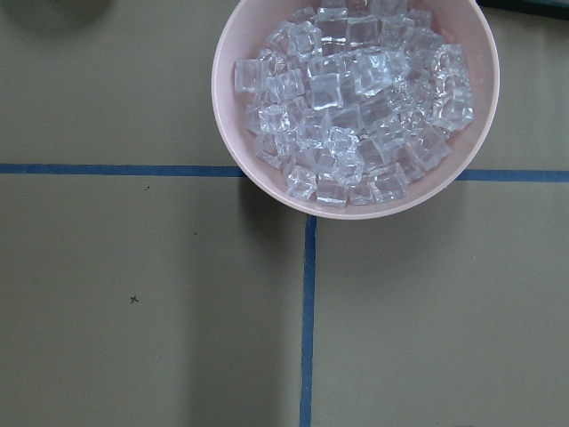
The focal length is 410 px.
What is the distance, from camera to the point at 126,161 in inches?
16.04

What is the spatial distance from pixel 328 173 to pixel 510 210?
177mm

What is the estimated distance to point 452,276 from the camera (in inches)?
14.64

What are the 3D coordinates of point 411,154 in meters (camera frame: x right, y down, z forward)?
(0.099, -0.046, 0.325)

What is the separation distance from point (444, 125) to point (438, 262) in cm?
12.7

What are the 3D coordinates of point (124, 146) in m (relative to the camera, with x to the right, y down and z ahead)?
(-0.161, -0.065, 0.409)

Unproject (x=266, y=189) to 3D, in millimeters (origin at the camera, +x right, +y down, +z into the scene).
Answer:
(-14, -16, 296)

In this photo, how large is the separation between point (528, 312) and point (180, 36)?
0.419 m

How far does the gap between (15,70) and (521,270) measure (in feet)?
1.751

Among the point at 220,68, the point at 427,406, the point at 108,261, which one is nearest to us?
the point at 220,68

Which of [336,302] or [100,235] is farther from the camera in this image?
[100,235]

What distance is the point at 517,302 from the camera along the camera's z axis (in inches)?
14.39

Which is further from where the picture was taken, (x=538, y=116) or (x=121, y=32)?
(x=121, y=32)

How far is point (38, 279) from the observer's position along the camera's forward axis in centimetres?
40.6

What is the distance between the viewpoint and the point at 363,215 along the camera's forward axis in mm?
291

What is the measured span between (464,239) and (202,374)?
0.894 ft

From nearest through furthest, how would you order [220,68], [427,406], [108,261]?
[220,68]
[427,406]
[108,261]

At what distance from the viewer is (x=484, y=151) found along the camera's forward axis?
37.8 cm

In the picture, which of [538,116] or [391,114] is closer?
[391,114]

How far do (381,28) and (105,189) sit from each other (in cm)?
29.5

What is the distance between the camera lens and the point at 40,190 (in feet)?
1.355

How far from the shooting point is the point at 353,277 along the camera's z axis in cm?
37.9

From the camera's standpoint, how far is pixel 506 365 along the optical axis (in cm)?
36.2
